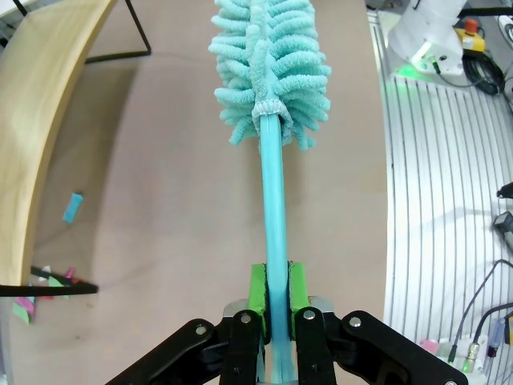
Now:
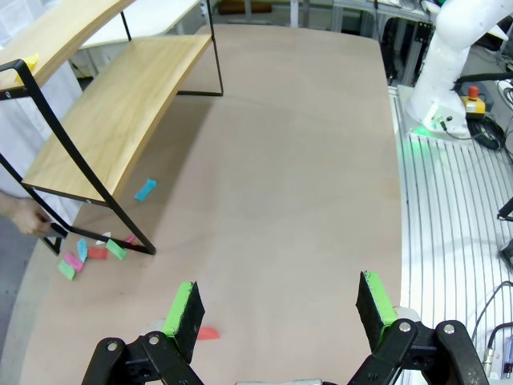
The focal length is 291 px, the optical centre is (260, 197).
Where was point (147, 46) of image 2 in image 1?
[41, 22]
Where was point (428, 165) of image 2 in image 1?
[417, 116]
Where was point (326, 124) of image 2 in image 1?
hidden
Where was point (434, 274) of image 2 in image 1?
[422, 256]
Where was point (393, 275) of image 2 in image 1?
[376, 294]
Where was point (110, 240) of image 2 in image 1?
[50, 276]
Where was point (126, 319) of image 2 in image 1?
[90, 364]
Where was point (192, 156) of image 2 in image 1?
[119, 150]
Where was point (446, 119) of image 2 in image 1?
[439, 59]
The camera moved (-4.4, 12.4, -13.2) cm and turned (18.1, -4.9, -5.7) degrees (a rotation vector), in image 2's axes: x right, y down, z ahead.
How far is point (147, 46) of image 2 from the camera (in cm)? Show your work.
Match in image 1: (41, 22)
Lens distortion: too large to triangulate
Estimated depth ≈ 51.6 cm
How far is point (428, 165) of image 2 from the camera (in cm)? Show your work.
Match in image 1: (417, 116)
Lens distortion: too large to triangulate
Estimated depth ≈ 69.8 cm
